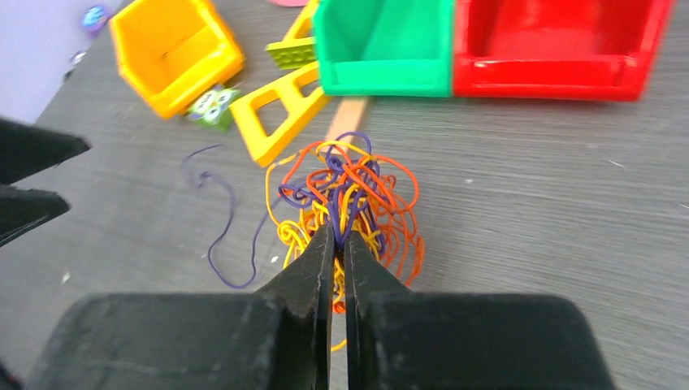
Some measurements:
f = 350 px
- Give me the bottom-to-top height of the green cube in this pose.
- 1.9 cm
